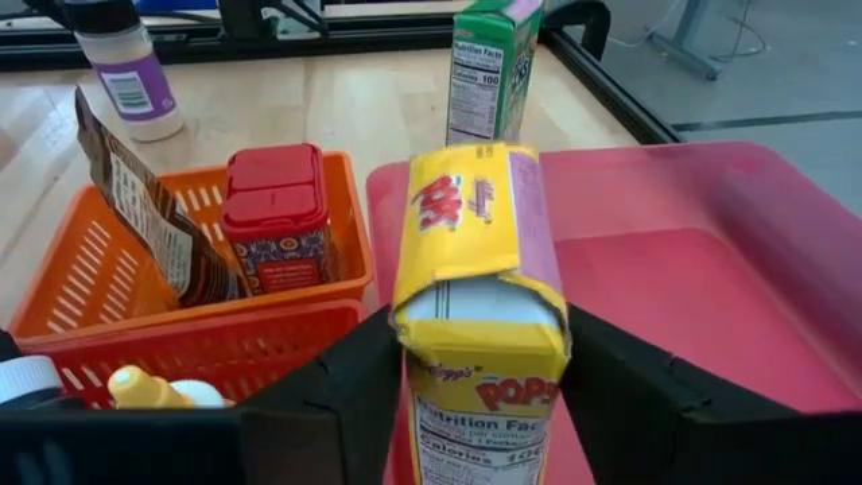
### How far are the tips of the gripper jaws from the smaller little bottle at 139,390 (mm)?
My estimate: 78 millimeters.

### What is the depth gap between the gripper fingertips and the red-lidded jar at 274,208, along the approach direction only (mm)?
Still 91 millimeters.

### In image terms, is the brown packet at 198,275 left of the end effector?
yes

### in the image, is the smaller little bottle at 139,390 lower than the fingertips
Yes.

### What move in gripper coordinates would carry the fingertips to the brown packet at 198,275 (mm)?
The gripper should go 130 millimeters left, 36 millimeters down and 105 millimeters forward.

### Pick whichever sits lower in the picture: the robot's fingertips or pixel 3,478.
Pixel 3,478 is lower in the picture.

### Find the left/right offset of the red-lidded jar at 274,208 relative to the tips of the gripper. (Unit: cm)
Looks like 8.2 centimeters left.

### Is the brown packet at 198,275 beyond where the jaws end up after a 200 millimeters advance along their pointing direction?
no

